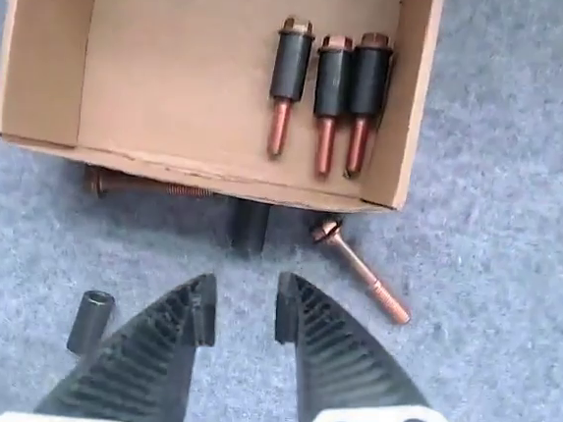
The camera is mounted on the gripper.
Tell me the distance between the cardboard box @ (43,79) and the black sleeve @ (250,224). Give it in mm. Just the number. -> 134
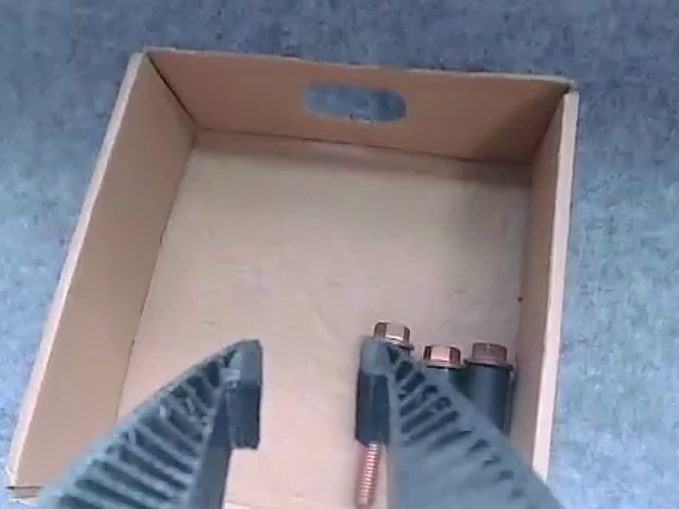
Tell me the distance between the box @ (93,281) and the point at (578,474). Give it in mm. Just the number. -> 216
